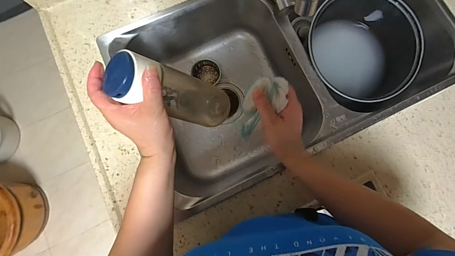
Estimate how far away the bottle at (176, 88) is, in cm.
37.2
